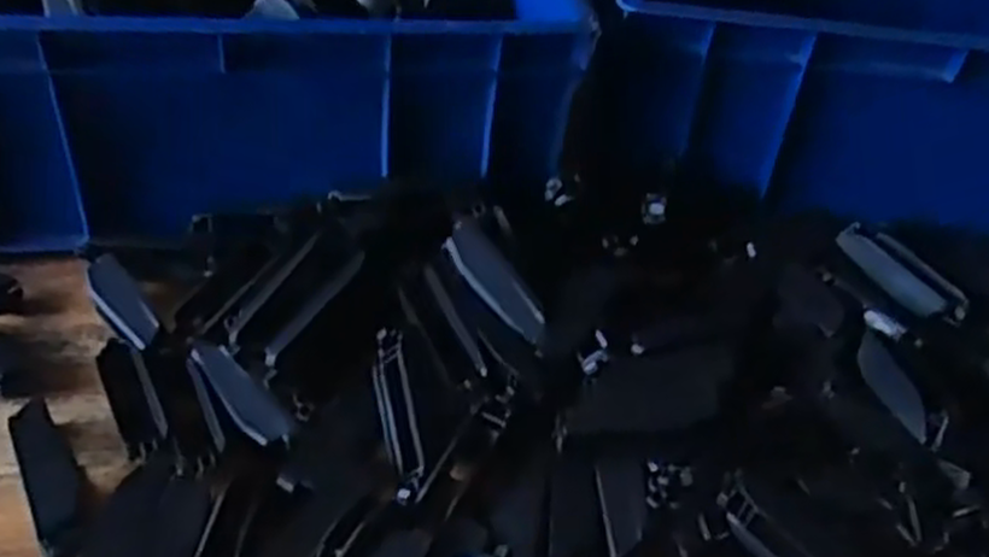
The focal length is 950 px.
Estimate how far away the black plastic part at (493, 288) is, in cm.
42.1
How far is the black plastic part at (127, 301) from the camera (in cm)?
43.2
